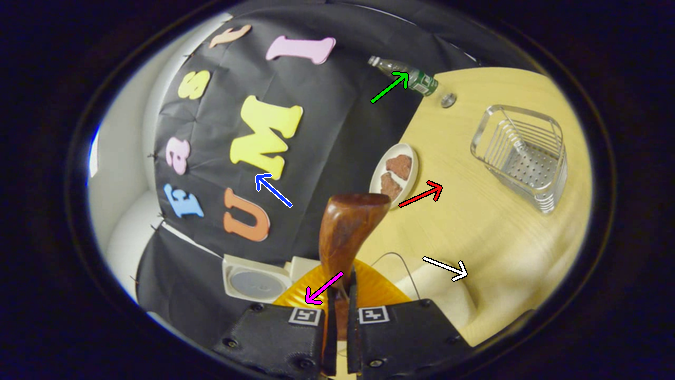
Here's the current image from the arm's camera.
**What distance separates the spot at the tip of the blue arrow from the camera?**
701 mm

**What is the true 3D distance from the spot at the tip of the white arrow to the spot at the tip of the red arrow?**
205 mm

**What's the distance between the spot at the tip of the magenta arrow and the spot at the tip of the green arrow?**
442 mm

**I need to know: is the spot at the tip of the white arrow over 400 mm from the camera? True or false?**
false

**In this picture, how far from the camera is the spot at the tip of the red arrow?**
306 mm

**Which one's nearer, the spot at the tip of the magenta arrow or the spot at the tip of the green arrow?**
the spot at the tip of the magenta arrow

